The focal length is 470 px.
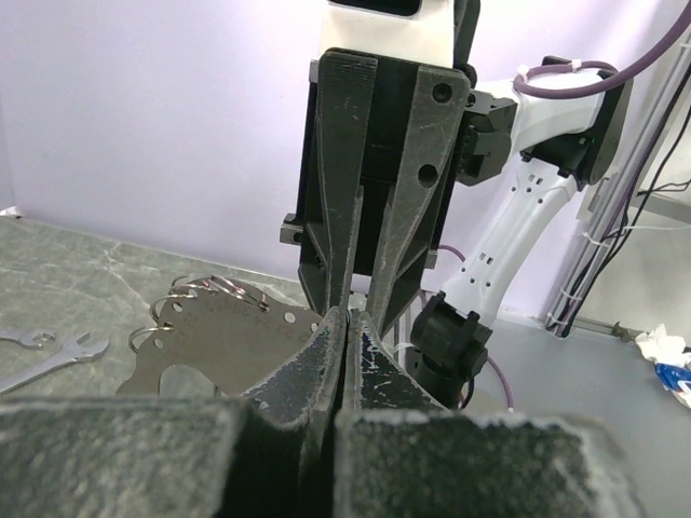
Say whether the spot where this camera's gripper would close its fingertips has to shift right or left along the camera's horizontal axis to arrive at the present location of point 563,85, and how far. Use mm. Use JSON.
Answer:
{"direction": "right", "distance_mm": 196}

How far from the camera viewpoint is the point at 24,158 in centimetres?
83.1

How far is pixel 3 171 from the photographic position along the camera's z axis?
0.828 m

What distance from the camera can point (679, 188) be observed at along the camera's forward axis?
74.6 cm

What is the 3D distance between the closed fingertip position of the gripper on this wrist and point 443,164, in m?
0.074

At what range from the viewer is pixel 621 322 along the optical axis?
0.974 m

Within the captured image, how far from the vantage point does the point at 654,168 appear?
0.737m

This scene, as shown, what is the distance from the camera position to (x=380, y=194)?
0.608 ft

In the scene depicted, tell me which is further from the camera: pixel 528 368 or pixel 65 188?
pixel 65 188

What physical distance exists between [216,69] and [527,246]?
1.768 ft

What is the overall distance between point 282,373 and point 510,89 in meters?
0.360

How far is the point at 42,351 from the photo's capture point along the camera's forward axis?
562mm

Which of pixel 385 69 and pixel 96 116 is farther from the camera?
pixel 96 116

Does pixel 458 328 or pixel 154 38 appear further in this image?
pixel 154 38

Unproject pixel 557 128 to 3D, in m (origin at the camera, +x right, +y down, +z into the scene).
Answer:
(0.199, -0.122, 0.426)

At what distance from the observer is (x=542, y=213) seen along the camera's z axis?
495 mm

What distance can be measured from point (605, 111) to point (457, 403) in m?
0.364

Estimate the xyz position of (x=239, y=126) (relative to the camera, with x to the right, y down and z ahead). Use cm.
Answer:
(-17.2, -21.5, 76.9)

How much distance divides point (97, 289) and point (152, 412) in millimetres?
738

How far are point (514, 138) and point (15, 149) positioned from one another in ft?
2.753

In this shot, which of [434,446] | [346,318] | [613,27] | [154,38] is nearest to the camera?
[434,446]

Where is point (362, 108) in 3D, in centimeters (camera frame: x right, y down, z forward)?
(0.7, -5.8, 18.0)

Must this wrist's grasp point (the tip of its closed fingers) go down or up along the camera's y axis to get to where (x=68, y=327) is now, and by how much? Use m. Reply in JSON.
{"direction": "down", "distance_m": 0.069}

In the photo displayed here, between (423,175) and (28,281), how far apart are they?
2.250ft

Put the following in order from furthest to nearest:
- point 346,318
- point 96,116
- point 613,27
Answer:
point 96,116
point 613,27
point 346,318

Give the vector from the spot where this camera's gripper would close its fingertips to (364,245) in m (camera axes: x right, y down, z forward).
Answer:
(0.005, -0.024, 0.033)

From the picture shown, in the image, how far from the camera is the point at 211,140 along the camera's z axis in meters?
0.784
